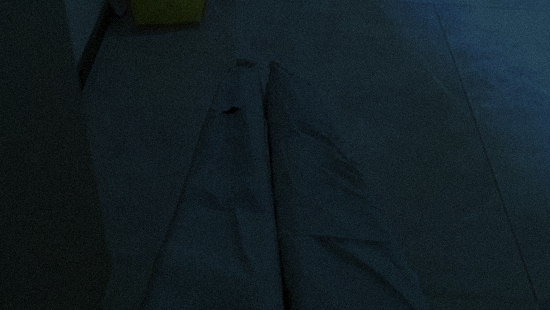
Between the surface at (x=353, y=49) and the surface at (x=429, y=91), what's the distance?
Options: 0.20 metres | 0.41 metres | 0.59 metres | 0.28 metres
0.20 metres
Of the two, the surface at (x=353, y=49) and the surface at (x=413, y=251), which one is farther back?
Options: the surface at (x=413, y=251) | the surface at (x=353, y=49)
the surface at (x=353, y=49)
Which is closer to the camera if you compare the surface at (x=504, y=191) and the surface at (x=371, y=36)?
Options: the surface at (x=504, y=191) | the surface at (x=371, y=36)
the surface at (x=504, y=191)
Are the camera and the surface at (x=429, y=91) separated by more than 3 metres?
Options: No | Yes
No
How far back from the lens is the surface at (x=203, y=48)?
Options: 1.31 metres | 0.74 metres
1.31 metres
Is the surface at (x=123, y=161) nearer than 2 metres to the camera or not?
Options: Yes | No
Yes
